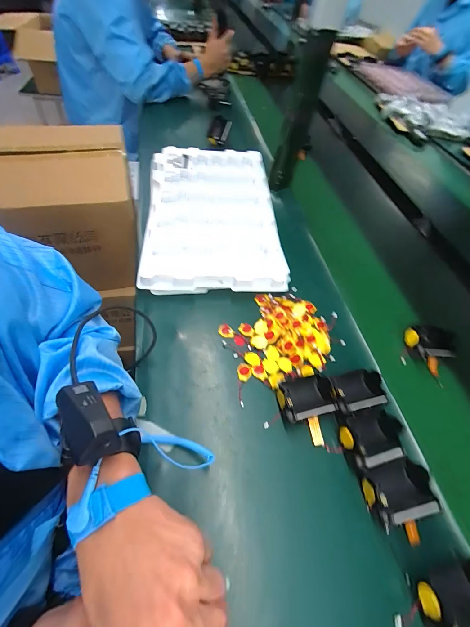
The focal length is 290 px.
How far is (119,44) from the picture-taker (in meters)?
0.876

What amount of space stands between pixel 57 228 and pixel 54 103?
5.213 ft

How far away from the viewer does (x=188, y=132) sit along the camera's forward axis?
0.964 metres

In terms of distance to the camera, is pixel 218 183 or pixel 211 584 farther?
pixel 218 183

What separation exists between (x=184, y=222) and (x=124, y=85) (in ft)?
2.496

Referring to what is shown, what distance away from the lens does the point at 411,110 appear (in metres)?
1.010

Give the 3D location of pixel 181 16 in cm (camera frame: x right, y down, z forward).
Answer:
(-37.3, -207.7, 188.9)

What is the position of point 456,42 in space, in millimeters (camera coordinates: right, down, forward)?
(984, -1207, 1248)

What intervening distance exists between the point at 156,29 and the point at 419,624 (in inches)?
73.75

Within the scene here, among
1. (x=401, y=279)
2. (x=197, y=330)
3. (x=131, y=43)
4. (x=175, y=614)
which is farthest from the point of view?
(x=131, y=43)

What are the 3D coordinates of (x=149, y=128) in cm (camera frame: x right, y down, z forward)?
(-31.4, -68.0, 102.3)

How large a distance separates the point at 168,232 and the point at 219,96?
0.734m

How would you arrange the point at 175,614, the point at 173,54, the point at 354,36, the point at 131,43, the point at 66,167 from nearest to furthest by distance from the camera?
the point at 175,614, the point at 66,167, the point at 131,43, the point at 173,54, the point at 354,36

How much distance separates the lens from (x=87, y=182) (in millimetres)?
634

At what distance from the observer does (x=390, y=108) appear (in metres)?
1.019

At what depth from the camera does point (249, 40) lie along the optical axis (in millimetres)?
1913

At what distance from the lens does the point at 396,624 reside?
0.314 metres

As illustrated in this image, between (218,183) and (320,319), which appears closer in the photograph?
(320,319)

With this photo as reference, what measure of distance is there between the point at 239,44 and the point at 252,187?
2.036m

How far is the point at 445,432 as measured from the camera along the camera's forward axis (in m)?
0.444

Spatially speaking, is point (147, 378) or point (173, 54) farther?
point (173, 54)

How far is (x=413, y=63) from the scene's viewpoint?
129.8 centimetres

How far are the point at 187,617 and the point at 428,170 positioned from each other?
118.3 cm
